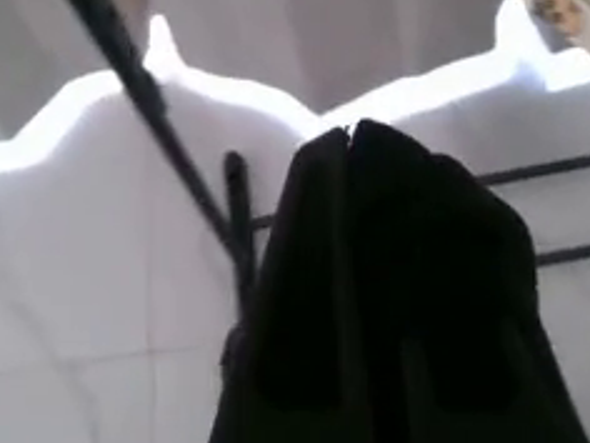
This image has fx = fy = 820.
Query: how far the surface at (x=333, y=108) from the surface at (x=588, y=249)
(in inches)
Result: 17.9
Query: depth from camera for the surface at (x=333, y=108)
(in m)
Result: 1.353
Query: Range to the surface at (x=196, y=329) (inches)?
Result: 49.1
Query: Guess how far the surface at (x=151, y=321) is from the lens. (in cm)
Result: 126.1
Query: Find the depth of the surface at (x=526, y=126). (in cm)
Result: 131.4
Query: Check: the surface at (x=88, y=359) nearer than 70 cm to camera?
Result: No
